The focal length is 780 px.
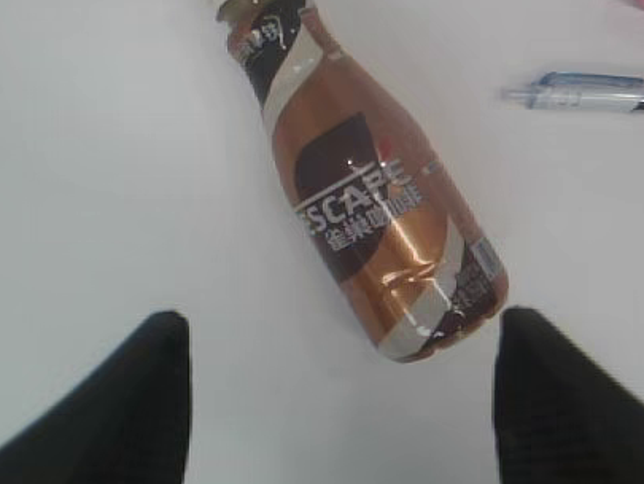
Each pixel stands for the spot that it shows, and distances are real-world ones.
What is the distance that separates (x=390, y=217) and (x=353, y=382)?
0.093 m

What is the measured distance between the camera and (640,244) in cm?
33.2

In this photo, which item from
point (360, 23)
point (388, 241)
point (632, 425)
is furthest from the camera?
point (360, 23)

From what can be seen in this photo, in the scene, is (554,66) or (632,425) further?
(554,66)

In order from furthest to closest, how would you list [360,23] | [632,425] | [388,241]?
[360,23] → [388,241] → [632,425]

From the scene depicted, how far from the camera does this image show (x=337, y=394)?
0.334 m

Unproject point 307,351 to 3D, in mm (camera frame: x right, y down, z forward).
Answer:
(-6, 45, 332)

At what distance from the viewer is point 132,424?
0.305ft

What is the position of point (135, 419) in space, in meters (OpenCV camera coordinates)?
(-0.022, 0.020, 0.094)

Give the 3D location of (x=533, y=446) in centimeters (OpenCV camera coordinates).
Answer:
(2.7, 2.6, 10.3)

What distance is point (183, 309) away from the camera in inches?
12.96

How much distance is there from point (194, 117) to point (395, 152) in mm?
95

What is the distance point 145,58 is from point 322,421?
0.549ft

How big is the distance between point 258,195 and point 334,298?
5.4cm

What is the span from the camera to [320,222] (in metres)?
0.279

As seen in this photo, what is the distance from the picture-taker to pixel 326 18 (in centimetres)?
31.9

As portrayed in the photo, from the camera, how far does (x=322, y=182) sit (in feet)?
0.897

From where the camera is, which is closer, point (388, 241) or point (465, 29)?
point (388, 241)

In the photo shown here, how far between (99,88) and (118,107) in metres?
0.011

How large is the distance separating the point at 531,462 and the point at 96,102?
0.261 meters

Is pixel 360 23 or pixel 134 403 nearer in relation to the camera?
pixel 134 403

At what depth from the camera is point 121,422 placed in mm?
89

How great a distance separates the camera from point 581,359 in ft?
0.338
